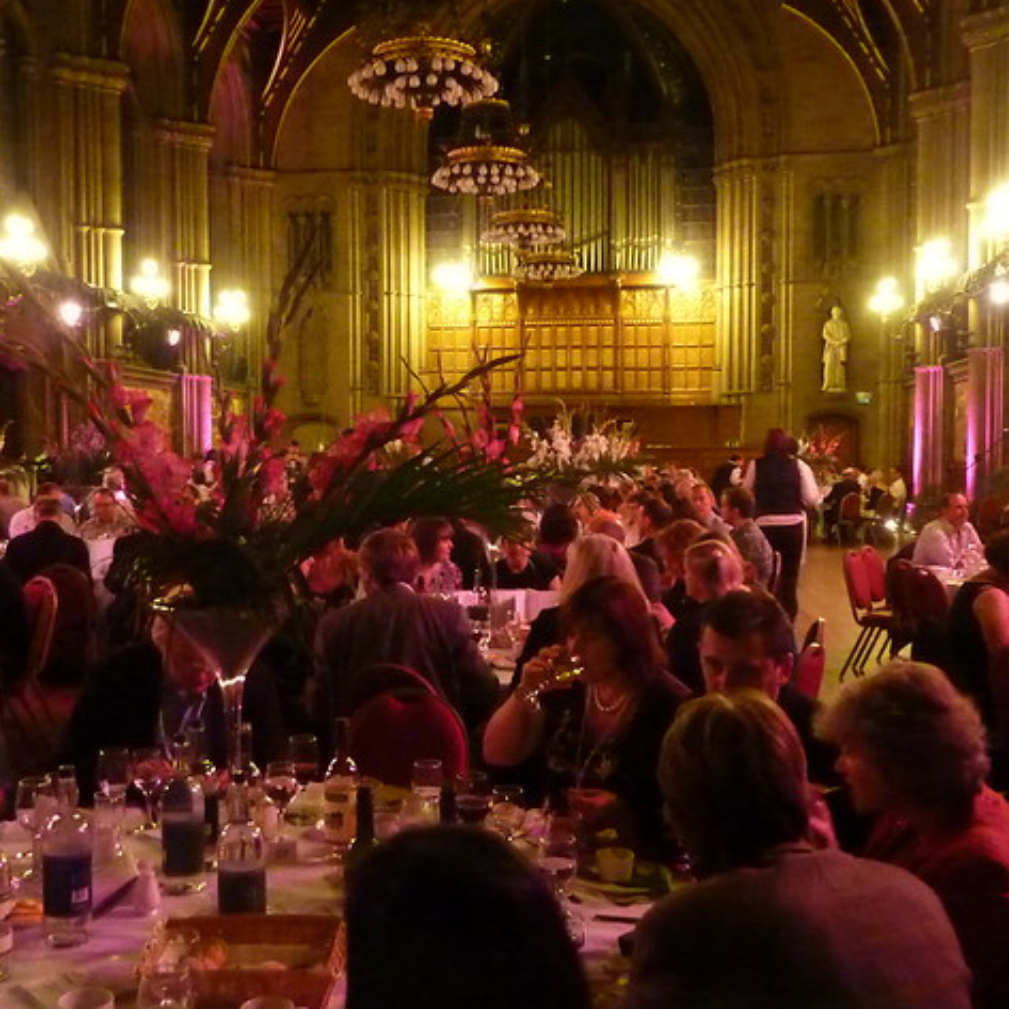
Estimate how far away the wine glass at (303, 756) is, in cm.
332.6
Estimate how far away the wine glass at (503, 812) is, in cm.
306.2
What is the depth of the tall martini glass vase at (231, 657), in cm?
304.9
